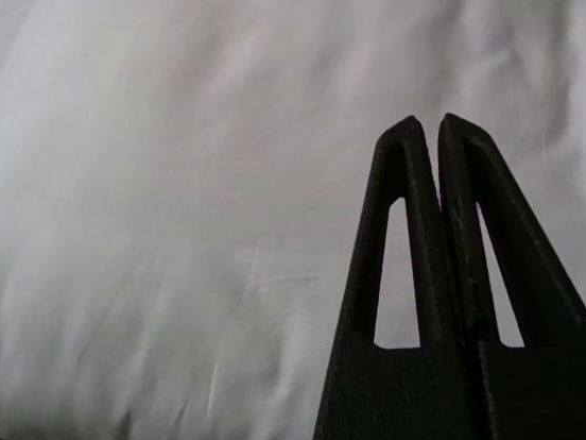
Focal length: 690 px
the spot at column 303, row 148 camera depth (inches): 13.1
the spot at column 6, row 268 distance from viewpoint (inches): 11.5
the spot at column 574, row 64 depth estimate (inches): 14.2
